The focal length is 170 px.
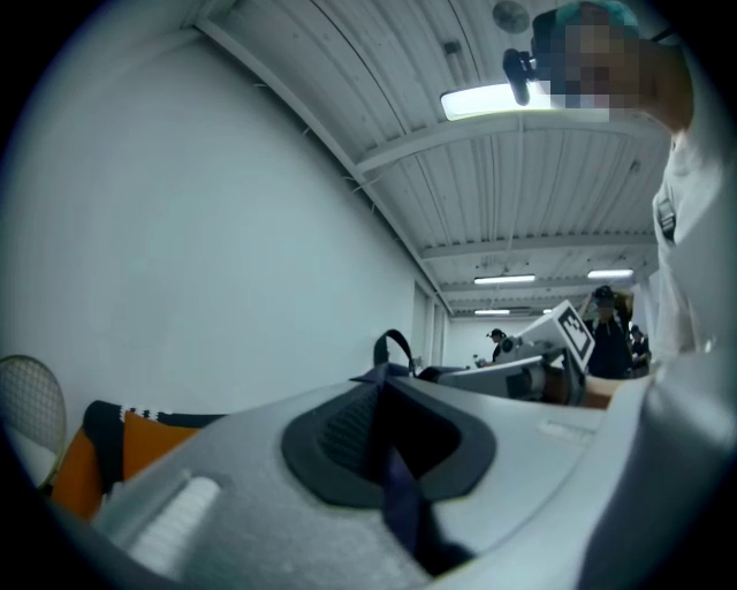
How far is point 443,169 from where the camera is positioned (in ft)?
5.464

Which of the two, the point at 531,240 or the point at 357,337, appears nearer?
the point at 357,337

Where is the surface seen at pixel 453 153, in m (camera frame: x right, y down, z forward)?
(0.838, -1.473, 1.448)

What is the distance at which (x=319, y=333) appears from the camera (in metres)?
1.427

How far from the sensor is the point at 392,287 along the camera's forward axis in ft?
8.698

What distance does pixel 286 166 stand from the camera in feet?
3.824

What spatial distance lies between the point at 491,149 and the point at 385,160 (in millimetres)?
1116

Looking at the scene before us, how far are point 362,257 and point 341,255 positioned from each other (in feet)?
1.188

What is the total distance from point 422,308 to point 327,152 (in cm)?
400.1

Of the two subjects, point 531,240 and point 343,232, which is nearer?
point 343,232

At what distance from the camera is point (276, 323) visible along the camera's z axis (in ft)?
3.622

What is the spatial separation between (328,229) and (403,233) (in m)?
1.388

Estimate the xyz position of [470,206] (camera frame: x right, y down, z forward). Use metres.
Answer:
(1.342, -1.202, 2.087)

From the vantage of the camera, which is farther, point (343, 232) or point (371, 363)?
point (371, 363)

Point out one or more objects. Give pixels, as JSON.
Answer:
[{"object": "dark shoulder strap", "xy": [400, 489]}]

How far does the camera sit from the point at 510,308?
520.7 cm

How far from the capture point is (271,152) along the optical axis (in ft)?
3.400

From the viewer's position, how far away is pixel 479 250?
2.697 m
